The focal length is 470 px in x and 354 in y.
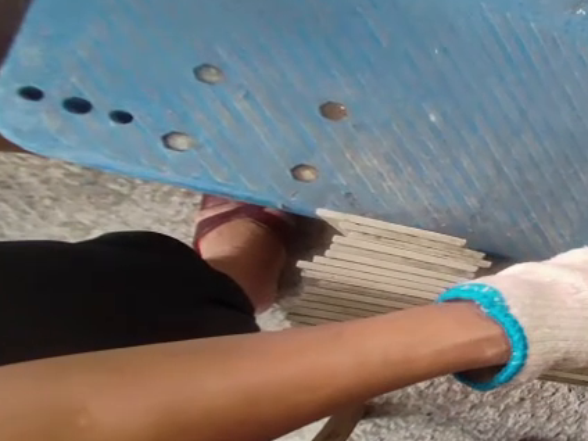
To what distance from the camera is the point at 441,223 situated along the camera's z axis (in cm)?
43.3

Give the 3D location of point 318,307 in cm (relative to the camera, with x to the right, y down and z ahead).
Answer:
(1.1, 8.8, 42.8)

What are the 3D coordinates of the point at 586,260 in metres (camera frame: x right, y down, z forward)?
(0.119, 0.023, 0.204)

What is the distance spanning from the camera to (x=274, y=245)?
626mm

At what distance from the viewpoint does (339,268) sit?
421 mm

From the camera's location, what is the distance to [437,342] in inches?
7.11

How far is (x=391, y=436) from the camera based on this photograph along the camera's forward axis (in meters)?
0.666

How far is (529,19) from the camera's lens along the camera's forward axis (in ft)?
1.315

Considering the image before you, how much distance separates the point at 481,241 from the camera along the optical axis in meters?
0.427

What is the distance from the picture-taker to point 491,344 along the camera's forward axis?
0.178 metres

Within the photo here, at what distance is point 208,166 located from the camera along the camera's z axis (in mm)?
484
